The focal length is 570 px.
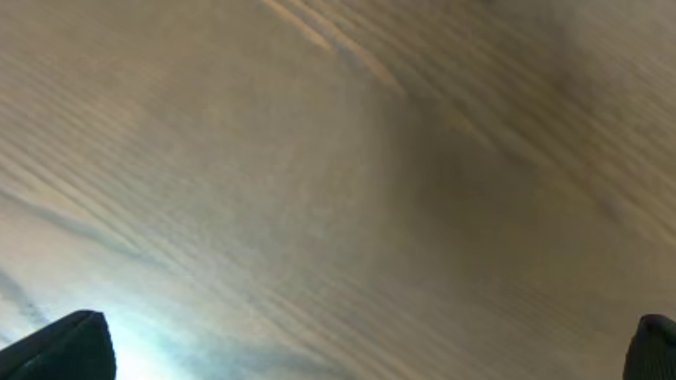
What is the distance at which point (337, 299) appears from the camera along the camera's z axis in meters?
0.376

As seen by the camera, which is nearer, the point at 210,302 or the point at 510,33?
the point at 210,302

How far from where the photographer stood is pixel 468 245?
390mm

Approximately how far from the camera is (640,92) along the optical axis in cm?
41.9

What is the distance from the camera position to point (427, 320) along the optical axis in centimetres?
38.0

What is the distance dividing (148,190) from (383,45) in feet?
0.623

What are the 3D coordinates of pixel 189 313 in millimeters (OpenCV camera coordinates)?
(-93, 77, 366)

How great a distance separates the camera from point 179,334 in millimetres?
363

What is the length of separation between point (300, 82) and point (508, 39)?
16.1 cm

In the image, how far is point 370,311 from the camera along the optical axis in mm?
377

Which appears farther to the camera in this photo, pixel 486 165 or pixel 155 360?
pixel 486 165

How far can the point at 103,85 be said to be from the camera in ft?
1.236

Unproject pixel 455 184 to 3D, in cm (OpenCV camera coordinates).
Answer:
(8.3, -0.4, 39.4)

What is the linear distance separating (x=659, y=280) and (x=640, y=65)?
0.164 metres

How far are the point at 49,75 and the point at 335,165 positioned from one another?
198mm

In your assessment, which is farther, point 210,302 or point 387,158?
point 387,158

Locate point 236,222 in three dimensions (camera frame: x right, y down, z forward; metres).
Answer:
(-0.066, 0.021, 0.375)

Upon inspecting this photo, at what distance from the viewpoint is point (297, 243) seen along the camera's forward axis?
0.378m

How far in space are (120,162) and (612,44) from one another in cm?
37.2

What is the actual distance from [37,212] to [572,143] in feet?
1.209

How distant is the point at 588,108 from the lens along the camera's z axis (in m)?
0.412
